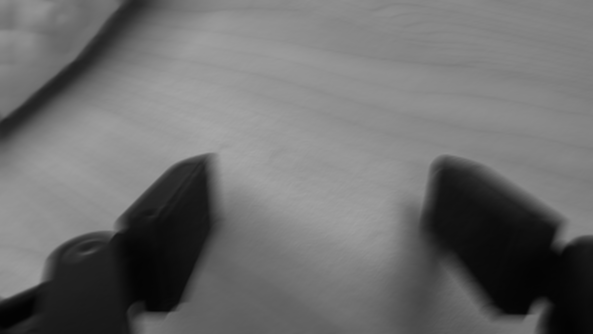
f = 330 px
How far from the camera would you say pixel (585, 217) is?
roughly 0.106m
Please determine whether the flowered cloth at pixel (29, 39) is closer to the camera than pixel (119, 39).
yes
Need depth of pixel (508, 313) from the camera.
roughly 0.063m
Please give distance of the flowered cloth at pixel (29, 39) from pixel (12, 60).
roughly 0.009m
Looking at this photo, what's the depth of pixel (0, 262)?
roughly 0.099m
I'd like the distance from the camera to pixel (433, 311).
roughly 0.093m
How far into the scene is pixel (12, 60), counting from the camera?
roughly 0.110m
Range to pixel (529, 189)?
roughly 0.111m
